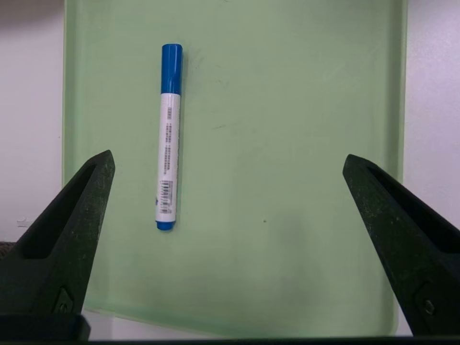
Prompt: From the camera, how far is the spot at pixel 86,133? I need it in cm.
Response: 27.1 cm or so.

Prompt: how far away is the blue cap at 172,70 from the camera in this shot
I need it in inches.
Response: Its depth is about 9.2 in.

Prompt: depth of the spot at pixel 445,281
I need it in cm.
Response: The depth is 7.4 cm.

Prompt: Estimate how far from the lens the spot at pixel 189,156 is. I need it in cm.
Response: It's roughly 24.6 cm from the lens.

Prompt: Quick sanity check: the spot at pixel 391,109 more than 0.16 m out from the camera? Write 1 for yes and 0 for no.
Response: 1

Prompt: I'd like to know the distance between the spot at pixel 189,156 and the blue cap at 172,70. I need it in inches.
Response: Just about 2.6 in.

